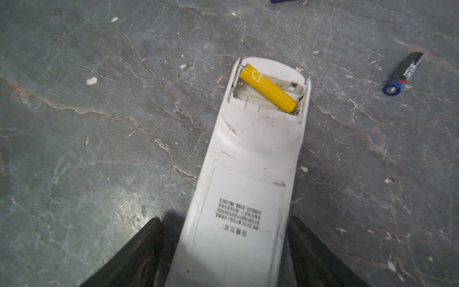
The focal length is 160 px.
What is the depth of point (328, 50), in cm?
14.0
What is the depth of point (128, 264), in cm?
6.2
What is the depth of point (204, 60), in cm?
13.5
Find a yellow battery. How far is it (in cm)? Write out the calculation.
Position in the image: (259, 82)
Endpoints: (243, 70), (293, 109)
Apparent span = √((293 - 243)² + (109 - 70)²) = 63 px
Physical span ≈ 4.2 cm
Depth = focal length · physical span / apparent span = 160 · 4.2 / 63 = 10.7 cm
